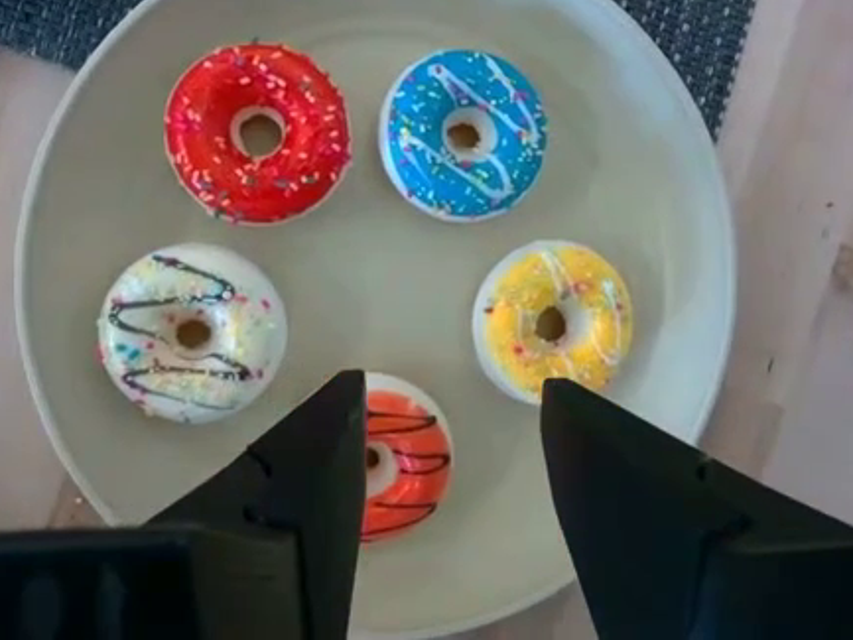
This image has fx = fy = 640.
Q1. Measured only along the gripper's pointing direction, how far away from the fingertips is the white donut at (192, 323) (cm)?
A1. 6.1cm

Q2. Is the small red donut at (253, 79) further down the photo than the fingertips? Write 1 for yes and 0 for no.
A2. 0

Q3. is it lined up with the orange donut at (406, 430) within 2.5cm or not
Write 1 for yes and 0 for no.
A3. 0

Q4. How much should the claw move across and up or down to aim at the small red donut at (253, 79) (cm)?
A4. 5.1cm left, then 5.1cm up

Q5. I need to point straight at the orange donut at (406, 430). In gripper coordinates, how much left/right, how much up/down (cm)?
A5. 1.0cm left, then 4.1cm down

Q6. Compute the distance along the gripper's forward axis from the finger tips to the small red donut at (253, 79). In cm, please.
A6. 8.0cm

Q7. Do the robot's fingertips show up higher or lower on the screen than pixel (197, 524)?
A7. higher

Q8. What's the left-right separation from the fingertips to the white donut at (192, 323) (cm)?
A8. 6.8cm left

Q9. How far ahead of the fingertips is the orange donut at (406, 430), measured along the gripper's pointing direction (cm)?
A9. 5.7cm

